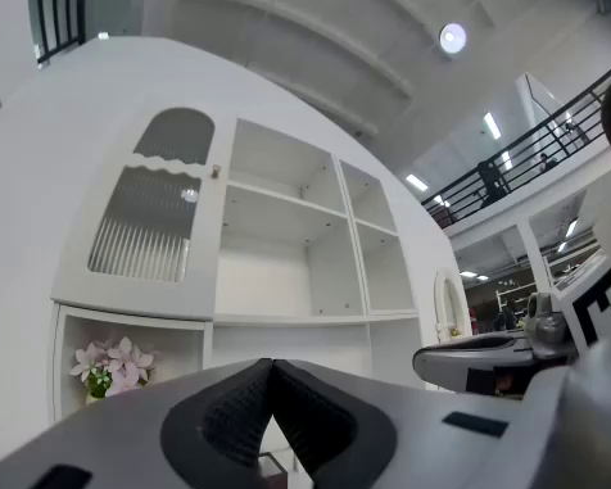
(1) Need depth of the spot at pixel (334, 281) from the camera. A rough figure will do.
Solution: The depth is 63 centimeters.
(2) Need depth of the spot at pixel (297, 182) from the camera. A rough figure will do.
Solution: The depth is 89 centimeters.
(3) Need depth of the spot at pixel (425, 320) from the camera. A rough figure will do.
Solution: The depth is 114 centimeters.
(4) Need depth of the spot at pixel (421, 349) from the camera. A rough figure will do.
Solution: The depth is 16 centimeters.
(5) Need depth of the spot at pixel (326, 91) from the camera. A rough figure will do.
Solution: The depth is 385 centimeters.
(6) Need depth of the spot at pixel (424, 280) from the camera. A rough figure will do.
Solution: The depth is 131 centimeters.
